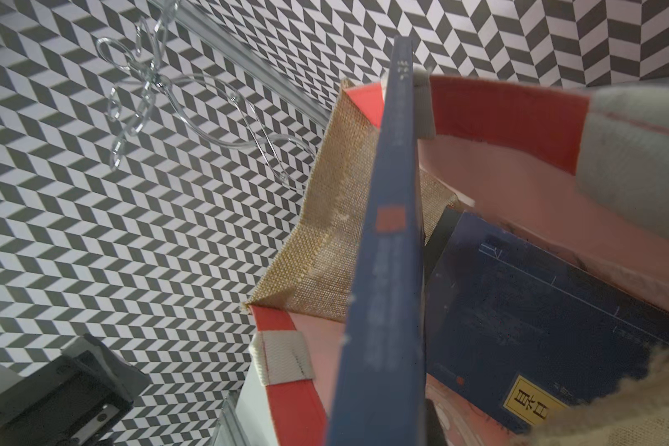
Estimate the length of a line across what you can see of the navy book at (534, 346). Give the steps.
Real size ≈ 13.6 cm
Edges: (497, 421), (575, 267)
Apparent size = √((575 - 497)² + (421 - 267)²) = 173 px
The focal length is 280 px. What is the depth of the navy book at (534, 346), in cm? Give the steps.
Depth = focal length × real size / apparent size = 280 × 13.6 / 173 = 22.0 cm
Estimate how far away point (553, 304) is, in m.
0.226
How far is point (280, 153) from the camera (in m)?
0.686
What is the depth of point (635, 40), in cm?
24.0
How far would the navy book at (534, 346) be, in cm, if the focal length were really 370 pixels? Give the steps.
Depth = focal length × real size / apparent size = 370 × 13.6 / 173 = 29.1 cm
